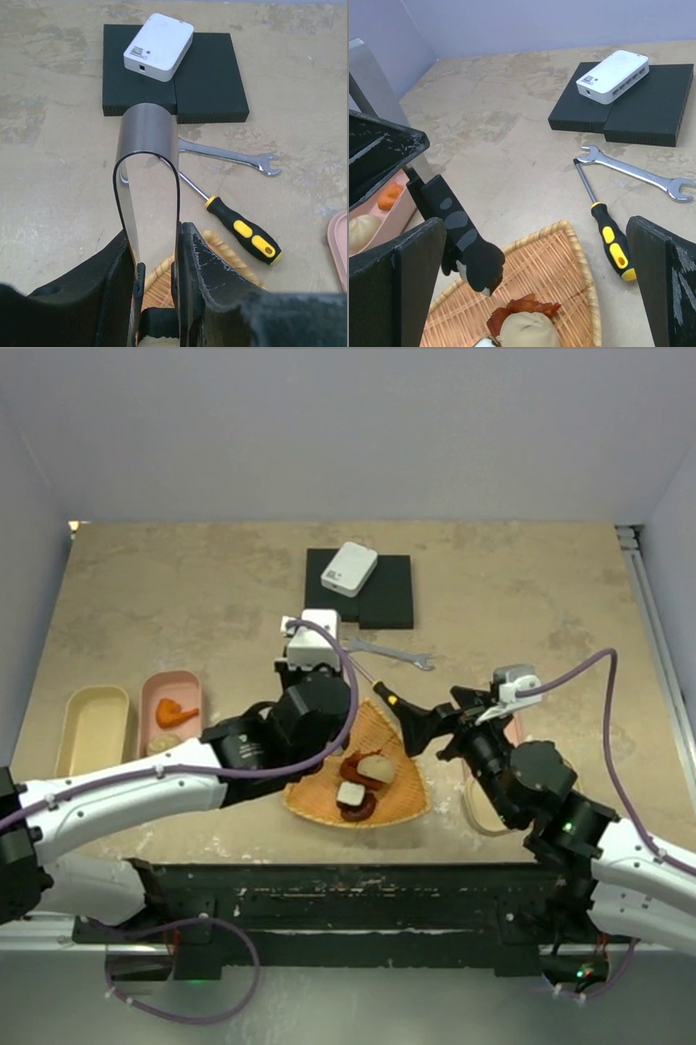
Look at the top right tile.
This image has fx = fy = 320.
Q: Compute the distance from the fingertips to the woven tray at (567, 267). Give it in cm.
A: approx 20.7 cm
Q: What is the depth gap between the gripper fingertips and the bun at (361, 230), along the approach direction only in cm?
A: The bun at (361, 230) is 18.3 cm ahead.
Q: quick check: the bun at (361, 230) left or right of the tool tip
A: Pretty sure it's left.
